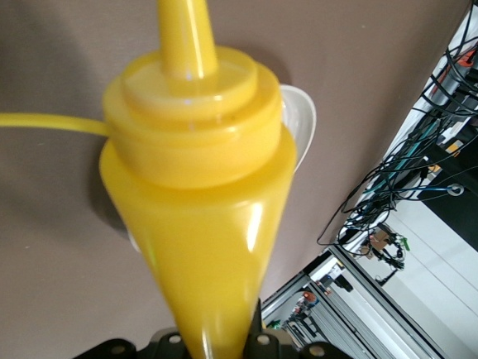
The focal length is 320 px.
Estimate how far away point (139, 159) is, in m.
0.063
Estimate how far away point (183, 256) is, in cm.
6.9
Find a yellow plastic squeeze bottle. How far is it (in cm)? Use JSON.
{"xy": [199, 153], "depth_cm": 6.1}
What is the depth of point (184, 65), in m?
0.062
